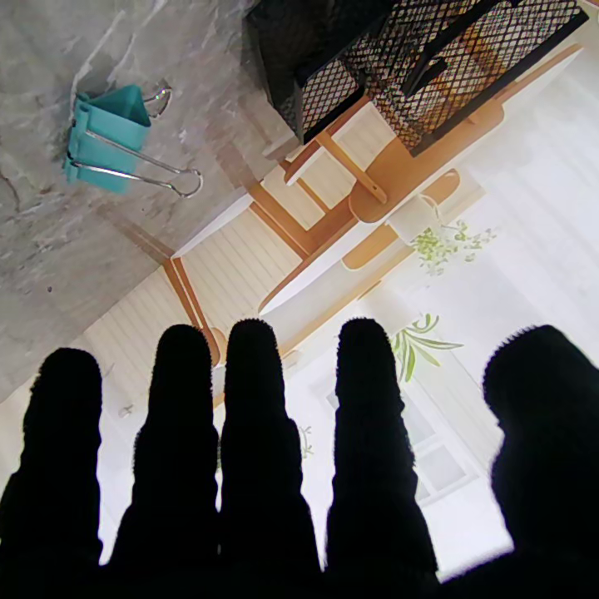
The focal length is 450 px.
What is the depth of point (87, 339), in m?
0.573
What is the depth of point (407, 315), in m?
0.485
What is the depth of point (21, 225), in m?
0.228
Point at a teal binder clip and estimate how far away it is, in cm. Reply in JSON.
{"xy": [112, 119], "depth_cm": 17.8}
